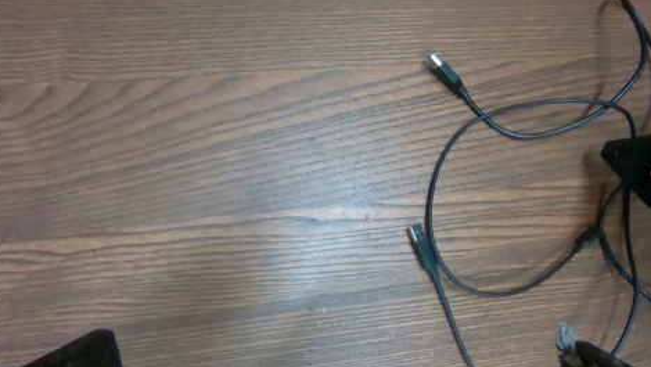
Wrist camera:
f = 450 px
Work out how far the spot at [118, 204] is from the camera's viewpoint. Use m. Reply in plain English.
Depth: 0.360 meters.
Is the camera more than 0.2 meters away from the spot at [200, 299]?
yes
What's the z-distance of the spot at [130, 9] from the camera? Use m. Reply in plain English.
It's 0.390 meters away.
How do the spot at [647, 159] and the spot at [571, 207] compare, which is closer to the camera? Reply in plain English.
The spot at [647, 159] is nearer the lens.
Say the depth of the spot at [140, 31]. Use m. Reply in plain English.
About 0.387 meters from the camera.
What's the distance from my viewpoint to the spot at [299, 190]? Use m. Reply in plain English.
0.380 meters or so.
